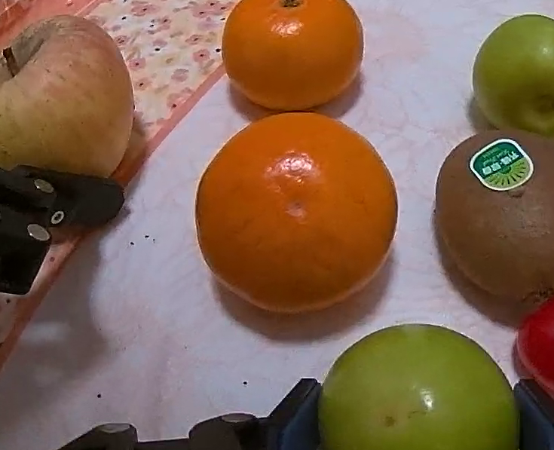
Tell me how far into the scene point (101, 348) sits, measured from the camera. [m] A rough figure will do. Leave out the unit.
0.19
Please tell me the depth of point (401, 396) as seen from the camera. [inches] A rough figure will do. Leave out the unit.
4
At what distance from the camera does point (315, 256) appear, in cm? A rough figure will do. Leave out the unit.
16
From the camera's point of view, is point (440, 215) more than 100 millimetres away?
yes
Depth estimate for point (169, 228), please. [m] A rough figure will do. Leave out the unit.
0.21
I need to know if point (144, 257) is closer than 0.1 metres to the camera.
no
